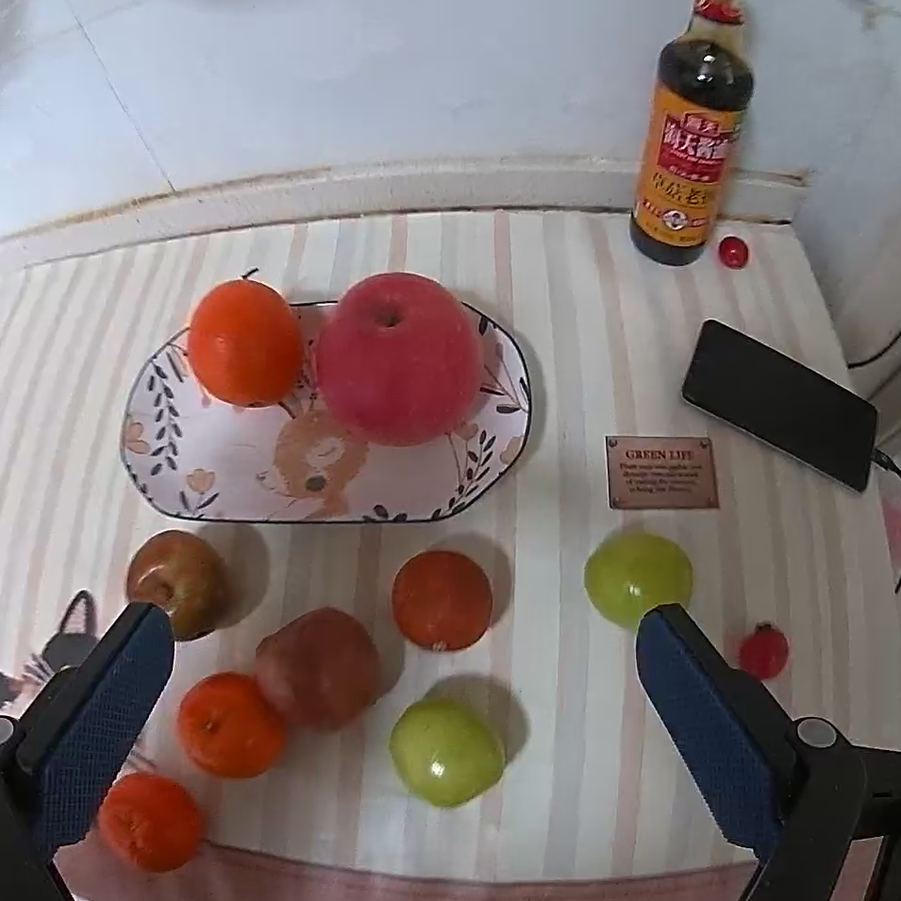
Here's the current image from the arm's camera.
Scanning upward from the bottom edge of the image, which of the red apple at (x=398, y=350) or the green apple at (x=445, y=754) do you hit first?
the green apple

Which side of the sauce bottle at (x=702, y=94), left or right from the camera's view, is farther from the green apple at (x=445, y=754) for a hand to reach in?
right

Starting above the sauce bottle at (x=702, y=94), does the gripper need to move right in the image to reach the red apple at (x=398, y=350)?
no

